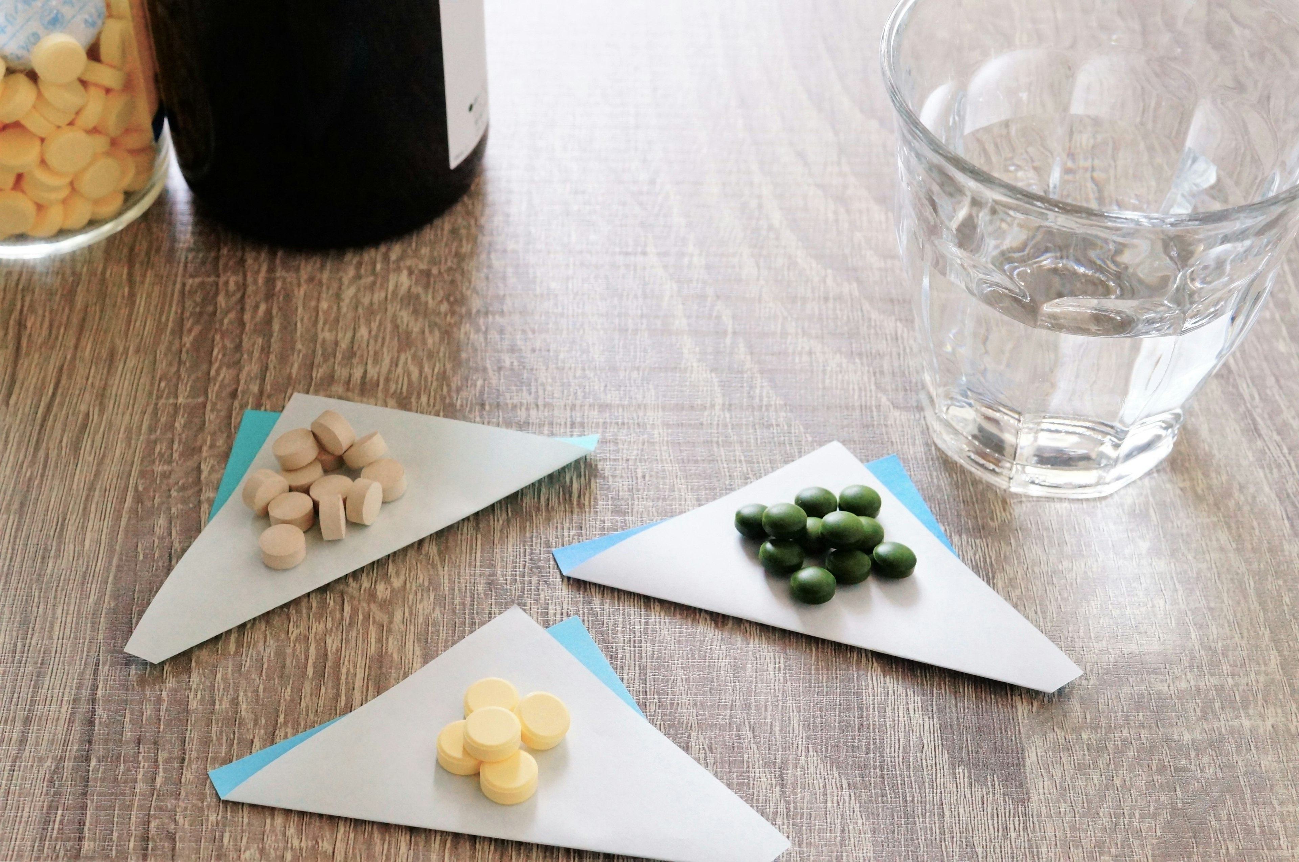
Euclidean distance the glass base at (x=1048, y=447) to the white triangular paper at (x=860, y=610) = 0.06 m
the glass base at (x=1048, y=447) depth from viewpoint = 0.41 m
the surface at (x=12, y=634) → the pile of green tablets at (x=825, y=538) length = 0.17 m
the pile of green tablets at (x=825, y=538) distance from lens = 0.39 m
distance from the surface at (x=816, y=507) to the surface at (x=186, y=722) = 0.14 m
